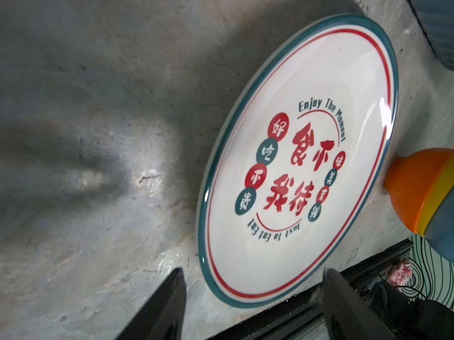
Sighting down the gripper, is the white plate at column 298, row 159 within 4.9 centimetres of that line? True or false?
true
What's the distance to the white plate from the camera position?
approximately 17.9 centimetres
